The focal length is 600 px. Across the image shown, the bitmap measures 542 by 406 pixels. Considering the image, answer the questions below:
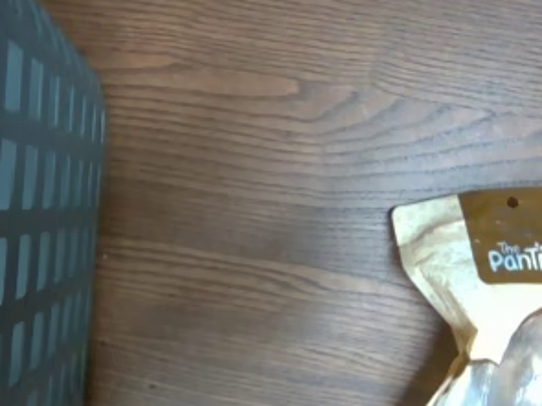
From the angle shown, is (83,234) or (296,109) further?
(296,109)

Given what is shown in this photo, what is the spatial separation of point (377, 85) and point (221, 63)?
0.354 ft

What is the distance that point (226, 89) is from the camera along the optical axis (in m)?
0.415

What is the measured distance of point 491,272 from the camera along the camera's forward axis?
0.362m

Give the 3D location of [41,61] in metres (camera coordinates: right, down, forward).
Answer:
(-0.098, -0.060, 0.260)

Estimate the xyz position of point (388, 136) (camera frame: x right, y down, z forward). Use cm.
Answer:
(8.0, -4.5, 40.8)

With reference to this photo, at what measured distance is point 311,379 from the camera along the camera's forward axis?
40.9 centimetres

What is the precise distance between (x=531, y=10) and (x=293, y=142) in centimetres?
18.5

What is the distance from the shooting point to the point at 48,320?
29.6 cm

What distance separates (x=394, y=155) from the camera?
0.408 metres

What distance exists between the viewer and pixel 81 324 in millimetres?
384

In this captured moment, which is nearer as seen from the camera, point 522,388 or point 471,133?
point 522,388

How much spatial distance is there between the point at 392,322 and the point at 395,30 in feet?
0.656

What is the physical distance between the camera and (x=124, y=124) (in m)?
0.419

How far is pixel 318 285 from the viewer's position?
16.11 inches

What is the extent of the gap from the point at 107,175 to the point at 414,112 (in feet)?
0.707

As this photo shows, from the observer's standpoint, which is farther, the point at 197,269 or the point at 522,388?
the point at 197,269

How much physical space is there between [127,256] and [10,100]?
0.204m

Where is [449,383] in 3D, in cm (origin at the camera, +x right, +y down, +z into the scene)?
(11.0, 11.1, 35.9)

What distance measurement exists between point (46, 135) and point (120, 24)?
17.2cm

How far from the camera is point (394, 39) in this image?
40.9 cm
